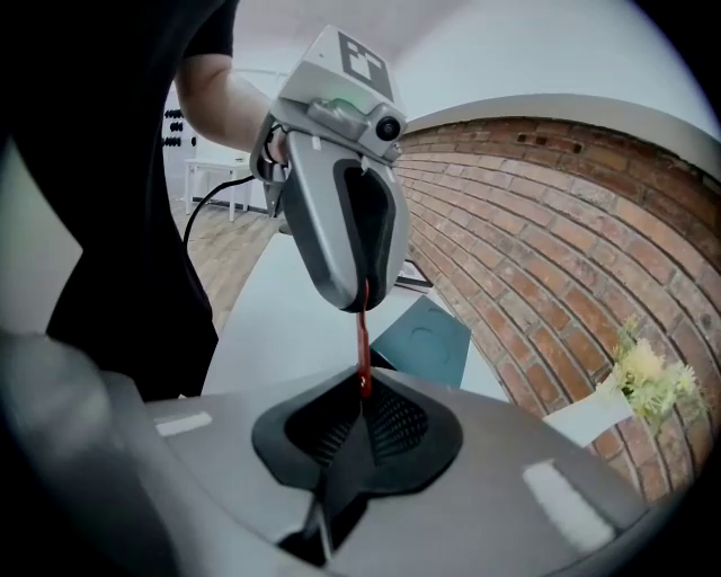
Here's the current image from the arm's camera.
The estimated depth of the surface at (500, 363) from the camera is 35.4 cm.
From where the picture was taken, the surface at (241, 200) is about 205.6 cm away.
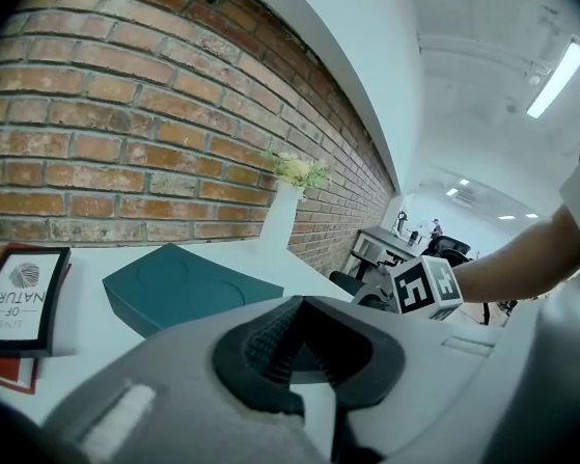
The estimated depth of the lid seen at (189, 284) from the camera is 20.6 cm.
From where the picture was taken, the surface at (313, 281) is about 44.8 cm away.
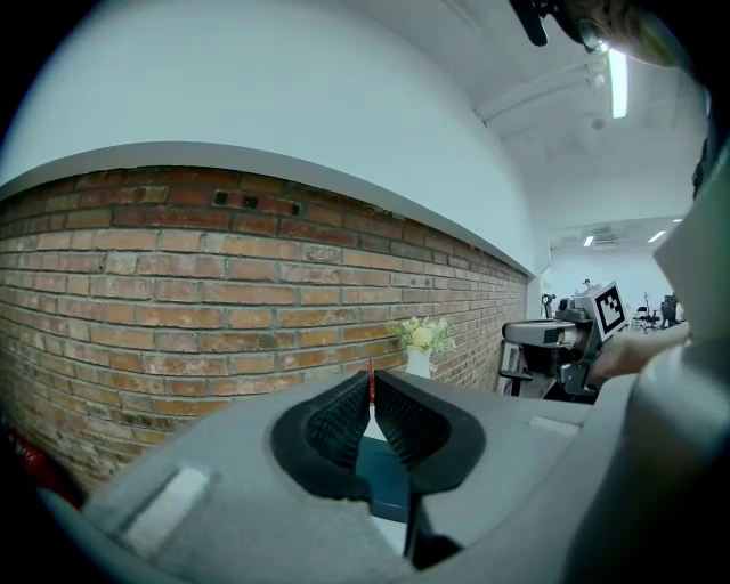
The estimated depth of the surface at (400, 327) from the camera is 53.7 cm.
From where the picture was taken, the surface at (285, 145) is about 27.8 cm away.
